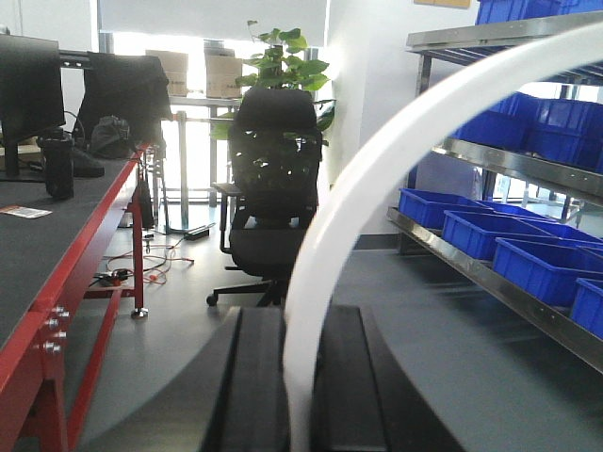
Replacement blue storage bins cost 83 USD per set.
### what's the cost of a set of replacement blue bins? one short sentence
A set of replacement blue bins costs 83 USD.

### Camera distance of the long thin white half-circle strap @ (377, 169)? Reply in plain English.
Around 0.08 metres.

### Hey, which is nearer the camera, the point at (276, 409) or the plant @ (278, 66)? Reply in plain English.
The point at (276, 409) is closer to the camera.

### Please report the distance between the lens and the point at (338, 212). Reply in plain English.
Approximately 0.08 metres.

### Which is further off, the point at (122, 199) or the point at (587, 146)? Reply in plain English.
The point at (587, 146) is the farther one.

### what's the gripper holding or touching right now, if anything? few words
Looks like a curved white strip

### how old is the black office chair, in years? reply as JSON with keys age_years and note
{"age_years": null, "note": "can't tell the chair's age from a photo"}

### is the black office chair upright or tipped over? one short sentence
The black office chair is upright.

